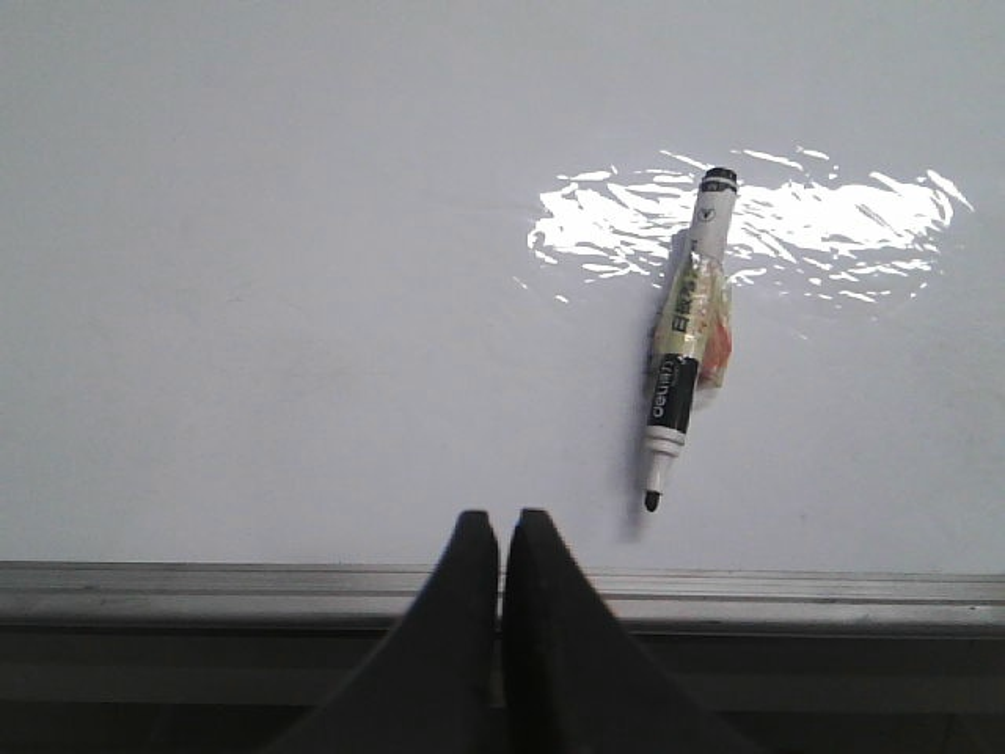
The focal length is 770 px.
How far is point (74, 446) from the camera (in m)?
0.290
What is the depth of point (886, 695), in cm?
27.3
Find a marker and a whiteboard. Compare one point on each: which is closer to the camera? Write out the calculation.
Marker: at (688, 314), depth: about 29.0 cm
Whiteboard: at (333, 252), depth: about 32.0 cm
Compare the depths: 29.0 < 32.0
Closer to the camera: marker
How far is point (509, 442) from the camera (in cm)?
29.7
